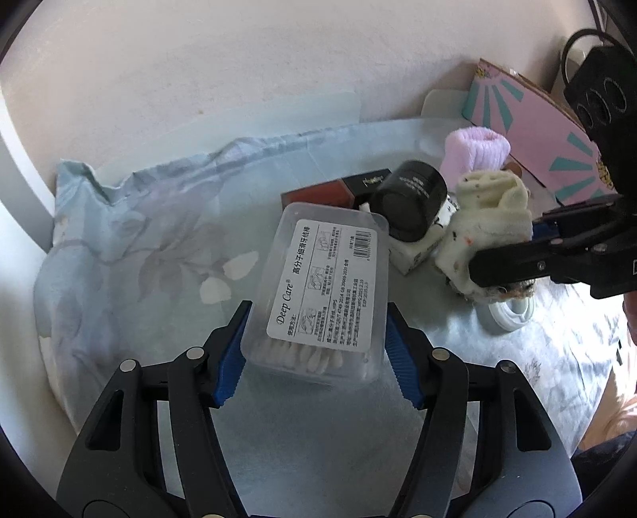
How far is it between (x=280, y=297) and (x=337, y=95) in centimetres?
21.8

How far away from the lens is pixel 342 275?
4.02 inches

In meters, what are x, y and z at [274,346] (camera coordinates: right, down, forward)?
(-0.017, 0.037, 0.087)

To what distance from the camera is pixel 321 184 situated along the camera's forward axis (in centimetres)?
16.2

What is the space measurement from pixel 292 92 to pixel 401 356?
0.227m

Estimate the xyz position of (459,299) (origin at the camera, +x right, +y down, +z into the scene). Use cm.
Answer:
(9.4, 3.3, 14.3)

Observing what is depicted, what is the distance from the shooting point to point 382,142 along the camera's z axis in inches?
9.19

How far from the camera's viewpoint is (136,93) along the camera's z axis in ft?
0.417

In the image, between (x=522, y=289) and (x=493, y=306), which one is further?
(x=493, y=306)

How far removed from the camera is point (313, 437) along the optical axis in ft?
0.321

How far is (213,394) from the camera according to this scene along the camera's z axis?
0.061 metres

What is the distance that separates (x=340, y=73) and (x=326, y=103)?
0.121 ft

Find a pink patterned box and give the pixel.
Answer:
(530, 124)

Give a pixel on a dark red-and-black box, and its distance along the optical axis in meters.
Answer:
(339, 191), 0.157 meters

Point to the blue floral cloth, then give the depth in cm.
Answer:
[139,239], 15.6 cm

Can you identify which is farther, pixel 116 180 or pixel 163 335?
pixel 116 180

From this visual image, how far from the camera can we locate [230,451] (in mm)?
89

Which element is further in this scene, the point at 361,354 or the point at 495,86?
the point at 495,86

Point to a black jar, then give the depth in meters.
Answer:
(410, 199), 0.121 meters

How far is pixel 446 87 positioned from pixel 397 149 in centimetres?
16.0

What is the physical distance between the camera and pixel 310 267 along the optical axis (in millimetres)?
104
